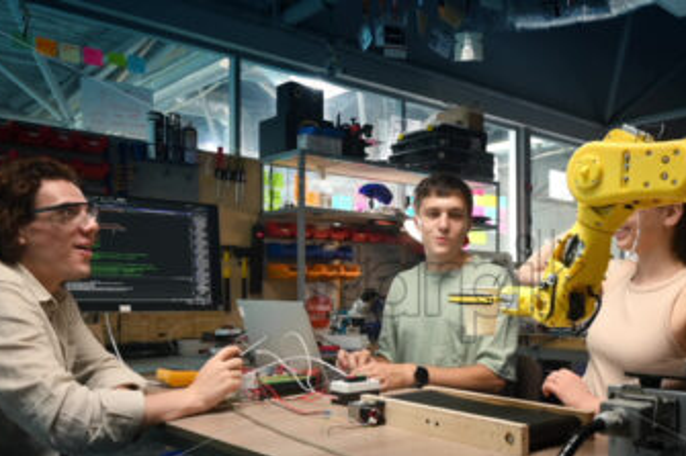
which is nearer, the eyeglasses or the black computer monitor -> eyeglasses
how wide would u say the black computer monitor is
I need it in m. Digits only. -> 0.46
